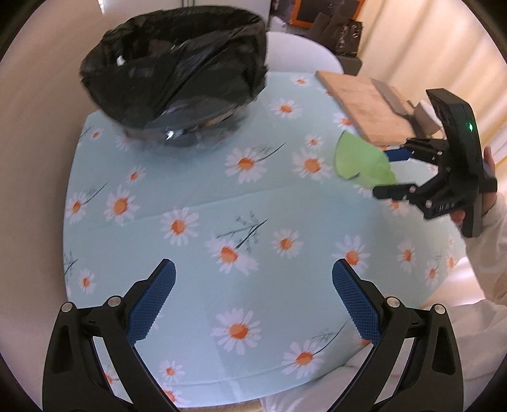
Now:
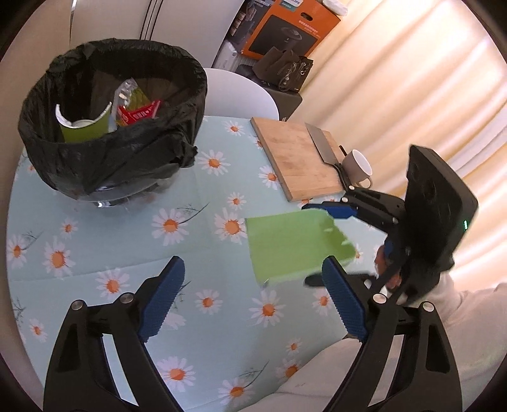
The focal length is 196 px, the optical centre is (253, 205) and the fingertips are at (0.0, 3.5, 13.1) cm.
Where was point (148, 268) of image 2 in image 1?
[221, 206]
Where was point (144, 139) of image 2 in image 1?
[213, 47]
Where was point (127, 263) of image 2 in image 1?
[197, 202]
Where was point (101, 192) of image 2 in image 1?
[170, 115]
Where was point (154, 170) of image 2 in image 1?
[226, 86]
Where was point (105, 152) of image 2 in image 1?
[173, 65]
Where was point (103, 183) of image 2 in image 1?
[172, 100]
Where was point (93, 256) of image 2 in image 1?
[159, 199]
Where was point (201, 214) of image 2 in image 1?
[278, 152]
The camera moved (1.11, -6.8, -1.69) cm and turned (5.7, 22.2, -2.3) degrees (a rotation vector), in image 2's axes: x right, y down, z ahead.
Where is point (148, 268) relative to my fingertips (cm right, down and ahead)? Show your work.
In image 1: (221, 206)
Lens distortion: too large to triangulate
Estimated depth ~ 23.9 cm
Right of the camera ~ -14.8 cm
Down from the camera ~ 9.0 cm
Offset = (right, down, depth) - fingertips = (-14.8, 9.0, 23.9) - (0.0, 3.5, 13.1) = (-14.8, 5.5, 10.8) cm
Between the fingers? no
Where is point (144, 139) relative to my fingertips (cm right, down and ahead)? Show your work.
In image 1: (213, 47)
Lens distortion: too large to triangulate
Estimated depth ~ 12.5 cm
Right of the camera ~ -8.2 cm
Down from the camera ~ -5.0 cm
Offset = (right, down, depth) - fingertips = (-8.2, -5.0, 12.5) - (0.0, 3.5, 13.1) = (-8.2, -8.5, -0.6) cm
Between the fingers? no
